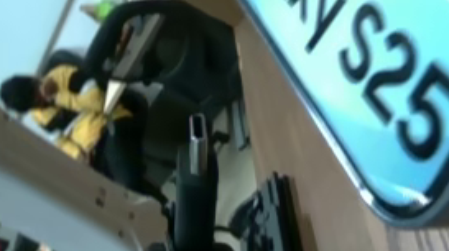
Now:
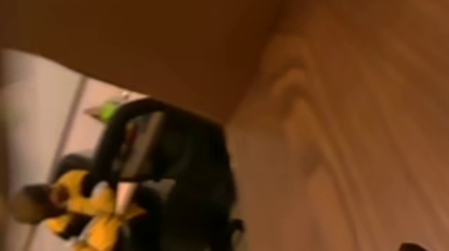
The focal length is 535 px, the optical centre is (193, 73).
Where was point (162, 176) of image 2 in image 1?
[152, 79]
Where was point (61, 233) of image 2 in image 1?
[46, 126]
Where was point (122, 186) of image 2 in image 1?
[112, 85]
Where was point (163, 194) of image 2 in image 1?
[150, 98]
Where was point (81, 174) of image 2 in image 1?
[71, 70]
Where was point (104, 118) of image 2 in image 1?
[99, 17]
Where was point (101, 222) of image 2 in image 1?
[86, 119]
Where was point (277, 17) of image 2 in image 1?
out of view
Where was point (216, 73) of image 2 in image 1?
out of view
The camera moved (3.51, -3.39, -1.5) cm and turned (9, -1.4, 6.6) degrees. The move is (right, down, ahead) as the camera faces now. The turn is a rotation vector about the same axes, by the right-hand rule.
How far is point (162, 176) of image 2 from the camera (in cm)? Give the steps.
Match in image 1: (152, 79)
Lens distortion: small
Corrected for the turn = (152, 79) rotated by (-9, 1.4, -6.6) degrees = (170, 168)
Shift in x = 170 - 162 = 8 px, too small to triangulate
Estimated depth: about 192.7 cm
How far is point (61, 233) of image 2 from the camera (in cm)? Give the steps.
Match in image 1: (46, 126)
Lens distortion: small
Corrected for the turn = (46, 126) rotated by (-9, 1.4, -6.6) degrees = (68, 229)
Shift in x = 68 - 61 = 7 px, too small to triangulate
Estimated depth: about 254.3 cm
